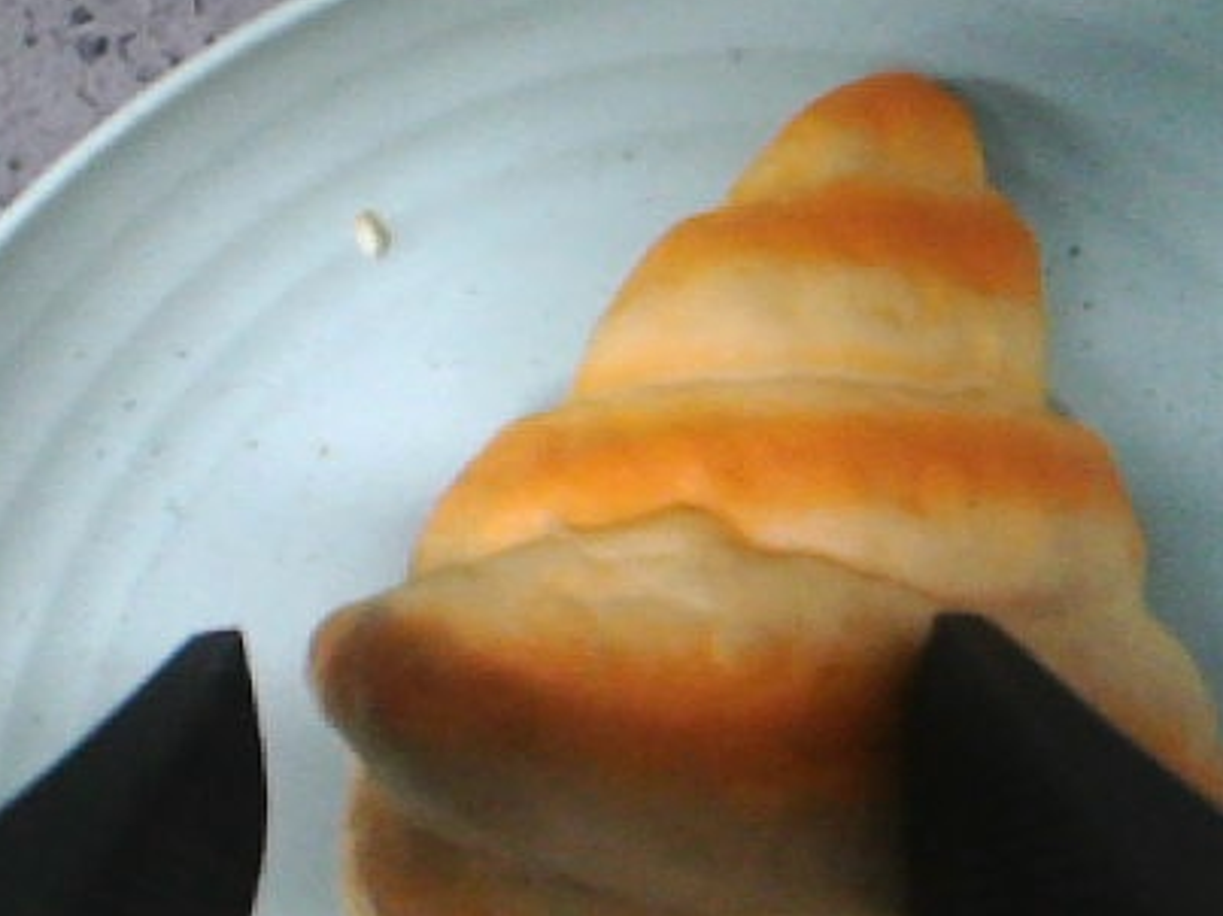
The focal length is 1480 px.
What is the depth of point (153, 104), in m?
0.145
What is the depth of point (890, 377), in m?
0.134
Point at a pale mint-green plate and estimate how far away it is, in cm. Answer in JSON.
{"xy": [168, 417], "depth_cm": 15.8}
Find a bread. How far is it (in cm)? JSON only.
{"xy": [614, 711], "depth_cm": 11.6}
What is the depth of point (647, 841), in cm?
11.6
